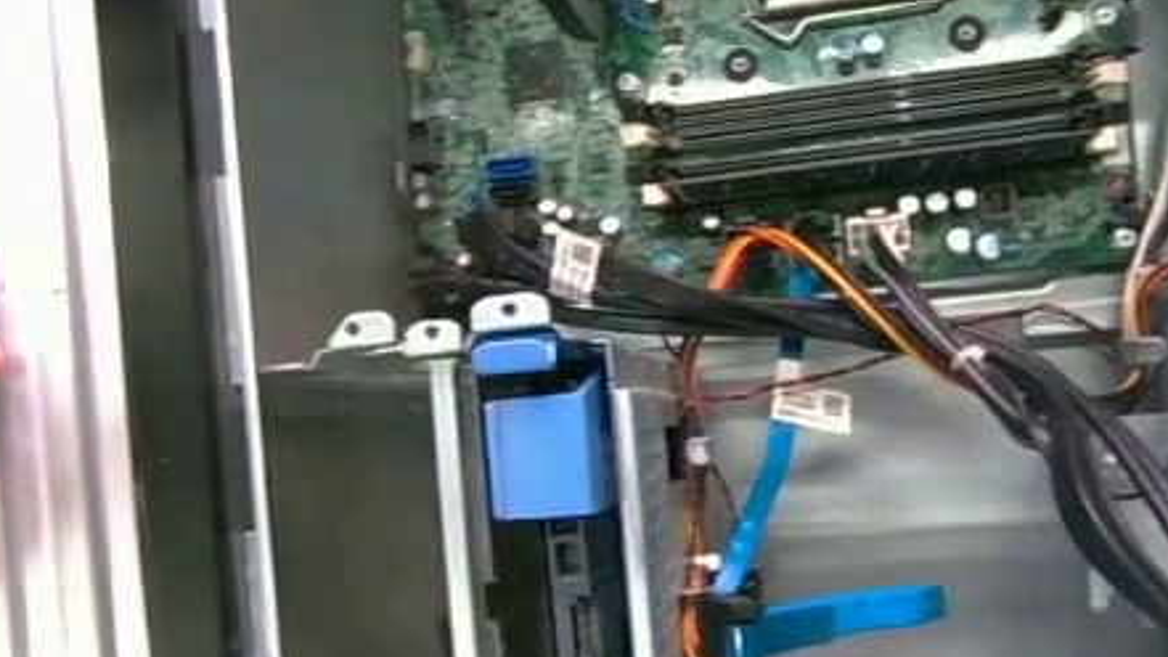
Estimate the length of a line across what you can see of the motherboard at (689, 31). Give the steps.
Real size ≈ 24.8 cm
Edges: (406, 31), (1126, 31)
Size in pixels = 1126 − 406 = 720 px
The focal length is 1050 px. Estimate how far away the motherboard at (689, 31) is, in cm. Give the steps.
Depth = focal length × real size ÷ size in pixels = 1050 × 24.8 ÷ 720 = 36.2 cm
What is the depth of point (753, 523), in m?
0.320
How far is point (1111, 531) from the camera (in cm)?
24.3
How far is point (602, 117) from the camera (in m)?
0.368
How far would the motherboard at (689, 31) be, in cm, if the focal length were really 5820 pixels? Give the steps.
Depth = focal length × real size ÷ size in pixels = 5820 × 24.8 ÷ 720 = 200.5 cm
